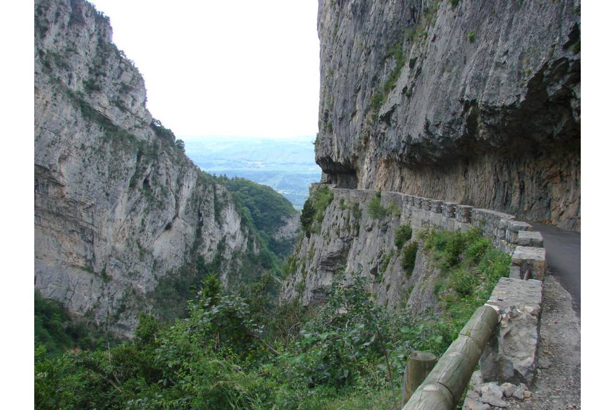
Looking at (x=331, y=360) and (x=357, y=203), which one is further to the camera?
(x=357, y=203)

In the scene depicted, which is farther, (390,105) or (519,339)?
(390,105)

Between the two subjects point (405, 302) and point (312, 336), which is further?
point (405, 302)

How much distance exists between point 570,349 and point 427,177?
15.8 metres

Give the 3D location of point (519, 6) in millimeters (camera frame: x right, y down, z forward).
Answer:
(5444, -5089, 10016)

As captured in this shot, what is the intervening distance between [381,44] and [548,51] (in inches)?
585

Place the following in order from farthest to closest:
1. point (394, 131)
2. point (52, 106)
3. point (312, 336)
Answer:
point (52, 106) > point (394, 131) > point (312, 336)

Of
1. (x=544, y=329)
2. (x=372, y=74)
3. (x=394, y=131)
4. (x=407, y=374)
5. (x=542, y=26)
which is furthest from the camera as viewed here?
(x=372, y=74)

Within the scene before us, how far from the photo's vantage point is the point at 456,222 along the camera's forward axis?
33.5 ft

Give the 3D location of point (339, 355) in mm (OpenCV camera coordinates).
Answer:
(427, 1999, 5176)

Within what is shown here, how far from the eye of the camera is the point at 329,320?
580 centimetres

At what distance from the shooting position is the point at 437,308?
23.9 ft

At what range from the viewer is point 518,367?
10.1 feet

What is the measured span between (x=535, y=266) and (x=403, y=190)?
16.4 metres

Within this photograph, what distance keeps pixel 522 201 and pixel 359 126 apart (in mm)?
15468

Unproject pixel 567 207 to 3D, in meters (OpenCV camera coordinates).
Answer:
(7.10, 0.07, 10.62)

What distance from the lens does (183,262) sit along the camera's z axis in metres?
68.2

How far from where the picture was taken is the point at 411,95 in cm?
1764

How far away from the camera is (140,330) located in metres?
14.3

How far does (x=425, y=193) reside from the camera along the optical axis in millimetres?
19062

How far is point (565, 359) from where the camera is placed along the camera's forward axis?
3438 millimetres

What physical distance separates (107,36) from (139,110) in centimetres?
1283

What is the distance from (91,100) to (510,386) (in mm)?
66610
